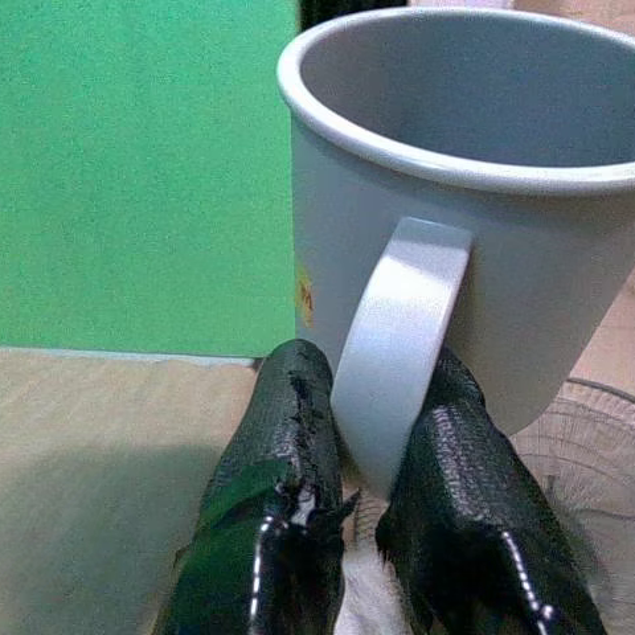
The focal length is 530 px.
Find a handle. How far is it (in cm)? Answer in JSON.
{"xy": [397, 334], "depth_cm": 6.7}
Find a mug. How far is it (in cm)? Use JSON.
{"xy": [544, 204], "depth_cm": 7.8}
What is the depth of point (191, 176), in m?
0.333
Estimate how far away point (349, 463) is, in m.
0.072
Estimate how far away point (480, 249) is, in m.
0.083
